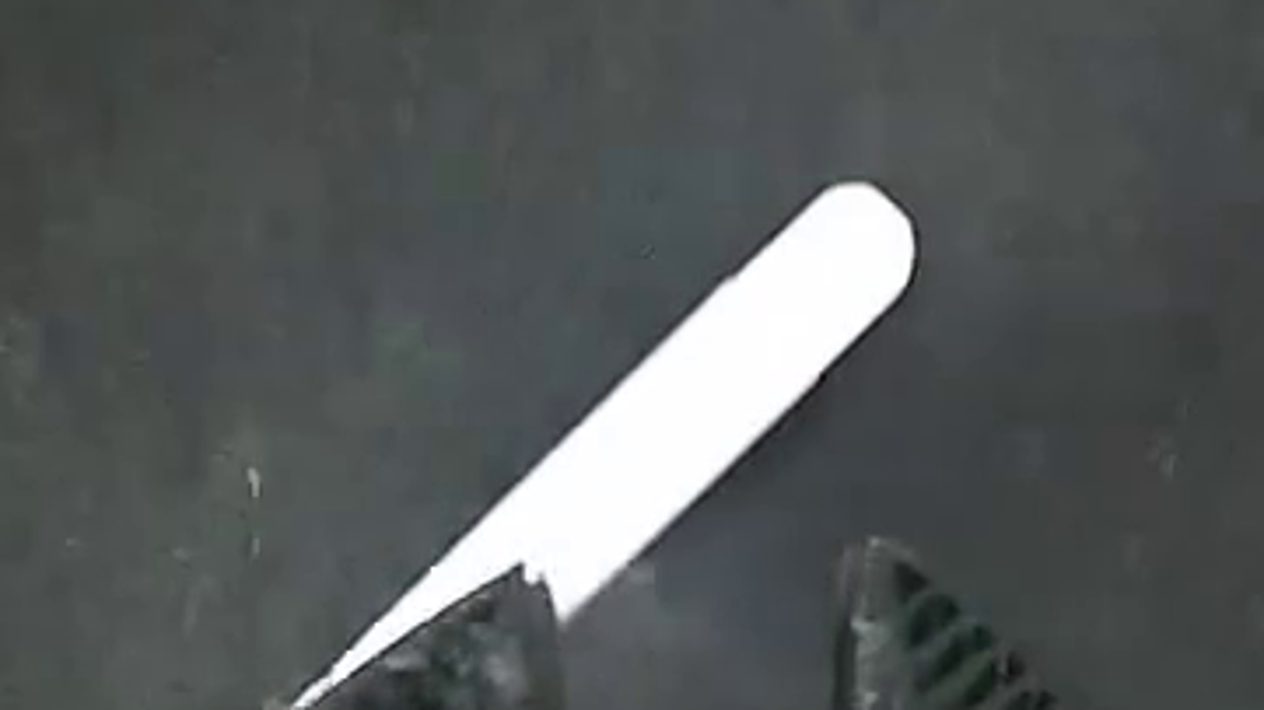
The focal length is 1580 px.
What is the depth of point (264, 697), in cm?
16.8
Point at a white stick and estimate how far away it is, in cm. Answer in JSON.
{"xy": [695, 393], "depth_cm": 16.7}
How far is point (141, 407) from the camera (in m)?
0.159
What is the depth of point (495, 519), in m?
0.168
